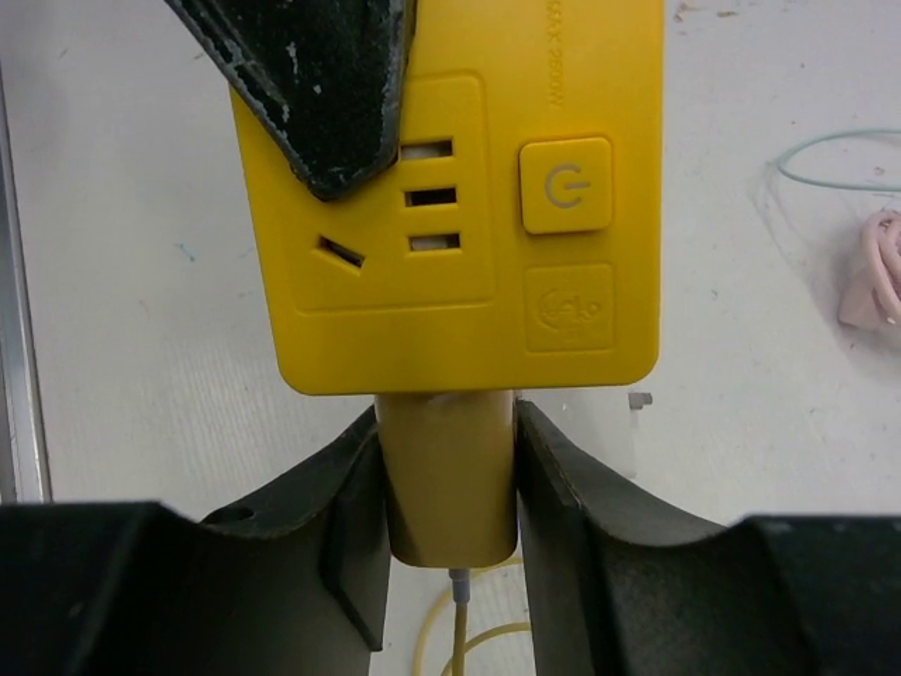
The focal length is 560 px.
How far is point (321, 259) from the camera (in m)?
0.080
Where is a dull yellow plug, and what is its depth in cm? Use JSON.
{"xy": [451, 480], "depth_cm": 10.9}
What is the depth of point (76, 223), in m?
0.308
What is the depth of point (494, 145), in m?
0.072
